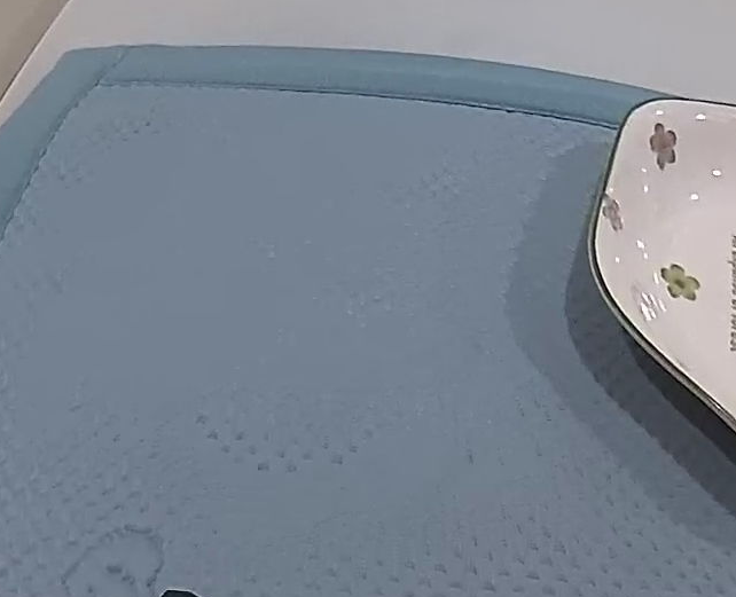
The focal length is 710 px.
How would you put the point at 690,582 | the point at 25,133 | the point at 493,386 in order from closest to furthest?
the point at 690,582, the point at 493,386, the point at 25,133

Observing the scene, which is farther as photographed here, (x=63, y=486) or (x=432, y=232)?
(x=432, y=232)

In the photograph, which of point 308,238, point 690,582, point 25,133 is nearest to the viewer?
point 690,582

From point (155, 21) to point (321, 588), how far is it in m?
0.305

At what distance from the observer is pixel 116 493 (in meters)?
0.190

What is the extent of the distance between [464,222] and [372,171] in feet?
0.138

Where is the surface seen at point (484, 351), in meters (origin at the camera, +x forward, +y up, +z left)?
(0.223, -0.017, -0.037)

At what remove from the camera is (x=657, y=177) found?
25.6 cm

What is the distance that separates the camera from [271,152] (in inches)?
10.67

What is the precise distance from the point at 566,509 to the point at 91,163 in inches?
8.63

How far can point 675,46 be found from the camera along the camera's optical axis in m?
0.369

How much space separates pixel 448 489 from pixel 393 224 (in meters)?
0.100

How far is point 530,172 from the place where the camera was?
0.273 meters

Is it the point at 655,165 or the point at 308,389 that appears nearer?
the point at 308,389

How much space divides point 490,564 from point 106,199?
188 millimetres

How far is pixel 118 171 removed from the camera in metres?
0.264

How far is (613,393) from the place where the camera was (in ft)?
0.711

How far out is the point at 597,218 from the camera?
0.711ft

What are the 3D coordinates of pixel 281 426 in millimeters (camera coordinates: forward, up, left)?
(205, -37, 26)

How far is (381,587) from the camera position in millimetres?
178

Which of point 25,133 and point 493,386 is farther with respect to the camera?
point 25,133

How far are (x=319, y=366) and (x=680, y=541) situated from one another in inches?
4.88

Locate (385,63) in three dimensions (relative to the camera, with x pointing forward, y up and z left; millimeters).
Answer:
(307, 106, -5)
